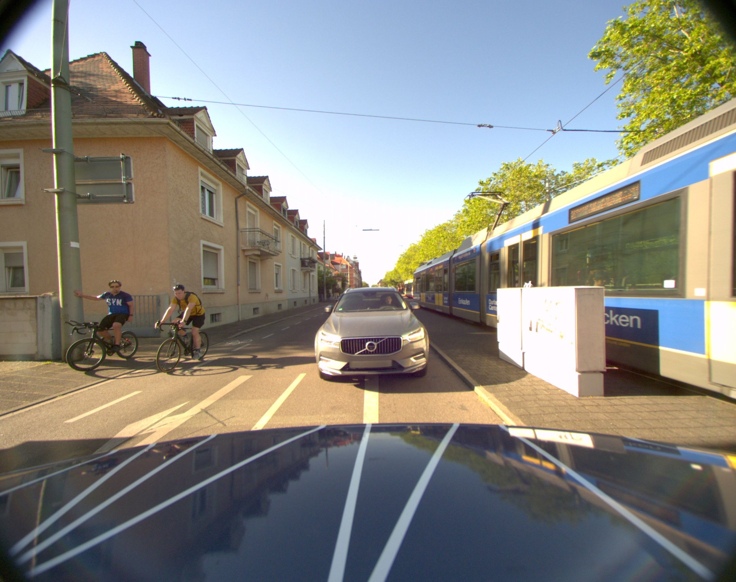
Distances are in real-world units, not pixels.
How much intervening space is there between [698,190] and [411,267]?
6948cm

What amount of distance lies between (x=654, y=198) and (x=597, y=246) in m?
4.15

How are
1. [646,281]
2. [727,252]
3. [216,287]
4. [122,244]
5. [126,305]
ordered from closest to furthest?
[727,252]
[646,281]
[126,305]
[122,244]
[216,287]

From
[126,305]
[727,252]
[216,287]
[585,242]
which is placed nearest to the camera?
[727,252]

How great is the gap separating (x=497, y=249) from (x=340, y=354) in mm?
5770

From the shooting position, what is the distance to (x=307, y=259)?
1050 inches

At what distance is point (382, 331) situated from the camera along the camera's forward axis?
417cm

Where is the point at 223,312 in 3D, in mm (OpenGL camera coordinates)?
(-7083, -913, -12536)

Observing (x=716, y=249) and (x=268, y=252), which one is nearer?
(x=716, y=249)

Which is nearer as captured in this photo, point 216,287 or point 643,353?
point 643,353

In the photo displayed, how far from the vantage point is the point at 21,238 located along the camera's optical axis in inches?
363

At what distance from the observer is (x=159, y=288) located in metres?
9.20

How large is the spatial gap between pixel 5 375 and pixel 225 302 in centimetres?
761

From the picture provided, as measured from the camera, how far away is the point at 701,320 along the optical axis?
278 cm

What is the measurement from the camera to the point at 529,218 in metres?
6.26

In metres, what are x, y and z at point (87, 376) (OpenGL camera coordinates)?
(-5.86, -1.72, -5.37)

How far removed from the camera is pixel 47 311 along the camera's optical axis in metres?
5.79

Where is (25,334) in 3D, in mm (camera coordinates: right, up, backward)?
(-7721, -905, -5802)

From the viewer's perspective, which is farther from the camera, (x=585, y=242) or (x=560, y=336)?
(x=585, y=242)

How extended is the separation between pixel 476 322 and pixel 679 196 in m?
6.41

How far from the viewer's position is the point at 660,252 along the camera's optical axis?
3179mm

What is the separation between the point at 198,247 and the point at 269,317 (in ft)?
22.9

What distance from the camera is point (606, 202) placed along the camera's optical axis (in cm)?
393
